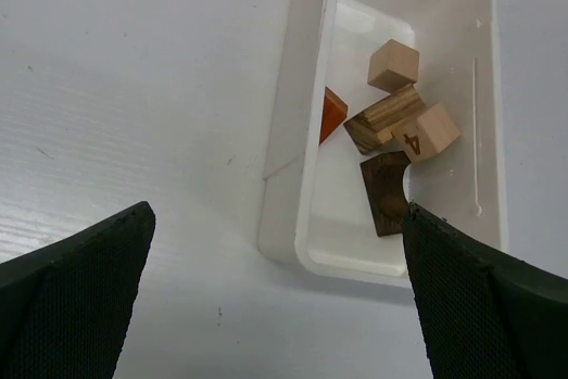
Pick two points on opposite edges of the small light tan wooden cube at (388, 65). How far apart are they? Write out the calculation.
Physical size ≈ 3.9 cm
Opposite edges: (371, 63), (417, 69)
Apparent size = √((417 - 371)² + (69 - 63)²) = 46 px
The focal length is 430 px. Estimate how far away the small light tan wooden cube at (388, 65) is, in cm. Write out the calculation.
Distance = focal length × physical size / apparent size = 430 × 3.9 / 46 = 36.5 cm
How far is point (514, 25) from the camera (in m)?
0.48
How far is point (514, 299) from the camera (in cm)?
7.4
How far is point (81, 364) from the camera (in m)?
0.10
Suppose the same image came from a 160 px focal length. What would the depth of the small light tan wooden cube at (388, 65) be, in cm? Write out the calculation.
Distance = focal length × physical size / apparent size = 160 × 3.9 / 46 = 13.6 cm
